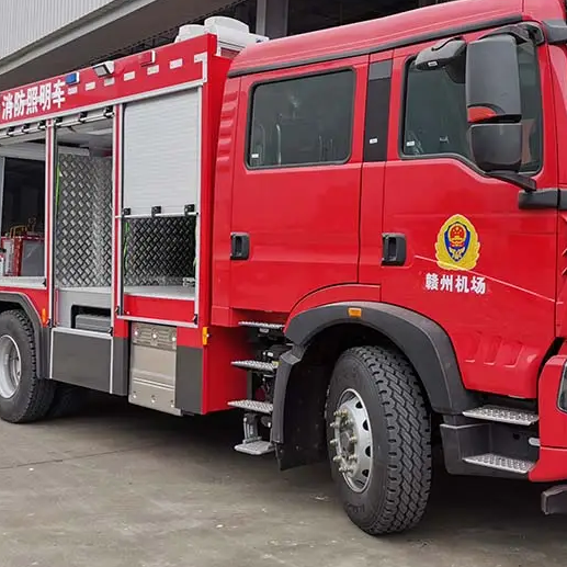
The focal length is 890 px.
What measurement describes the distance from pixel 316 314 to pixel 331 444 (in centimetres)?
74

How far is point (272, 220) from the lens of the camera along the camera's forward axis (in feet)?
17.6

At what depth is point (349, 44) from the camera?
5.06 metres

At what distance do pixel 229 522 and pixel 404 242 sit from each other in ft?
6.22

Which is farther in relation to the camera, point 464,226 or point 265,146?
point 265,146

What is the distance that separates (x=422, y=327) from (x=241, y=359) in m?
1.80

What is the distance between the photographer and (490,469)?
4214mm

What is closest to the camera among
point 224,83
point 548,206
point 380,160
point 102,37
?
point 548,206

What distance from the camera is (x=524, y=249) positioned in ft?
13.5

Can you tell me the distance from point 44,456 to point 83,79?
293 cm

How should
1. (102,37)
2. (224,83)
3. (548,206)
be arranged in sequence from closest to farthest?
(548,206) < (224,83) < (102,37)

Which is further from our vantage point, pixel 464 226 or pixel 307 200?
pixel 307 200

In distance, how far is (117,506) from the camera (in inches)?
216

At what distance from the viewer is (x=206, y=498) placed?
18.5ft

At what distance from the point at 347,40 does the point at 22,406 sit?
4634 mm

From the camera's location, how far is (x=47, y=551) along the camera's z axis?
15.2ft

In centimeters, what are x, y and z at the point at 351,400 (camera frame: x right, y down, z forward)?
(37, 64, 488)

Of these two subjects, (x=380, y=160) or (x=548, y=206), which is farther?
(x=380, y=160)

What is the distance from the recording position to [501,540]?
15.7 ft

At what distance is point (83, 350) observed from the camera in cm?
707

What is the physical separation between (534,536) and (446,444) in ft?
3.15

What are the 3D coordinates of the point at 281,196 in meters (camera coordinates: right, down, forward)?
(-0.01, -0.52, 5.30)

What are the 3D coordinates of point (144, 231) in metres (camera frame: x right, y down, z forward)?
(-1.03, -0.38, 6.67)
